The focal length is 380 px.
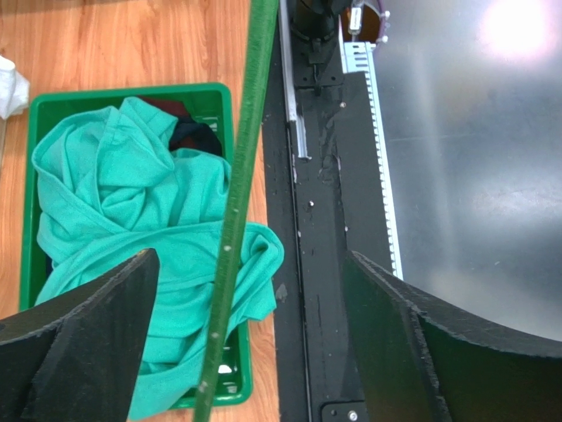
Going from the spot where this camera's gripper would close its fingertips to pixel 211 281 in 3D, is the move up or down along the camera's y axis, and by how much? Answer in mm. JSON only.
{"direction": "down", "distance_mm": 52}

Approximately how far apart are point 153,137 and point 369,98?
0.321m

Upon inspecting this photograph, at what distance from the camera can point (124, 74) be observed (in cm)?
52.7

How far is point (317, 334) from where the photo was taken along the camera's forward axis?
0.470 meters

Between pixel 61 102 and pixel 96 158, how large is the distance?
16.8 cm

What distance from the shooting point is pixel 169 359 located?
14.14 inches

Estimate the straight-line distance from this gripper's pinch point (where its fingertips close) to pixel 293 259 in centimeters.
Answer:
35.2

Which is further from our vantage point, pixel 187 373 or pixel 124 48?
pixel 124 48

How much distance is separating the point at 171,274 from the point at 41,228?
0.134 meters

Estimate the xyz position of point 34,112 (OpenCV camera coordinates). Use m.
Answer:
(-0.299, -0.120, 0.438)

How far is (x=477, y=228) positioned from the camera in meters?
0.521

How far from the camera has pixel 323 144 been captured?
52.9 centimetres

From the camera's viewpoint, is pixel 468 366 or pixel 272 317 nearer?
pixel 468 366

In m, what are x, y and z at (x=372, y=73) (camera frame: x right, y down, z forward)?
(0.131, -0.198, 0.561)

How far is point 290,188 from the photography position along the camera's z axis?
0.520 meters

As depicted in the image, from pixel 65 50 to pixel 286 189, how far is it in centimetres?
37.9

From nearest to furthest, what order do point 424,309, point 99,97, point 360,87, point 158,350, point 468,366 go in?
1. point 468,366
2. point 424,309
3. point 158,350
4. point 99,97
5. point 360,87

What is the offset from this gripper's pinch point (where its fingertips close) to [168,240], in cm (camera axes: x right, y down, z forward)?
(-9.9, 0.9, 21.9)

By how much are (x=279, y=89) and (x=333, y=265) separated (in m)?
0.262

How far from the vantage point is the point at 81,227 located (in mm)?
347

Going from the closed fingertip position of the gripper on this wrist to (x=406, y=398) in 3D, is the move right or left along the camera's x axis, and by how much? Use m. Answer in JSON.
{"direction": "right", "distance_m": 0.042}

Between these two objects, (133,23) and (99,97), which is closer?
(99,97)

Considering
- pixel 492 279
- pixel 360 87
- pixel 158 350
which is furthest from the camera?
pixel 360 87

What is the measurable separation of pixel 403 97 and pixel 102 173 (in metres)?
0.419

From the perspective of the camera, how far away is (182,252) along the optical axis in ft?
1.220

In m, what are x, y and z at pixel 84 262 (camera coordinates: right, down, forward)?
(-0.176, 0.046, 0.326)

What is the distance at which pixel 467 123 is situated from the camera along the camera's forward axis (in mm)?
558
